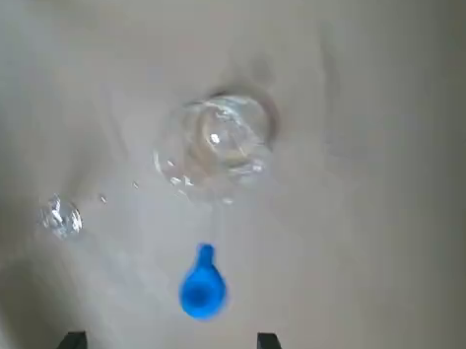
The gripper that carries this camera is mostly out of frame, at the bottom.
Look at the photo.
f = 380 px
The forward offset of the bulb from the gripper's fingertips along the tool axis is 3.5 inches.
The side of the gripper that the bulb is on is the right.
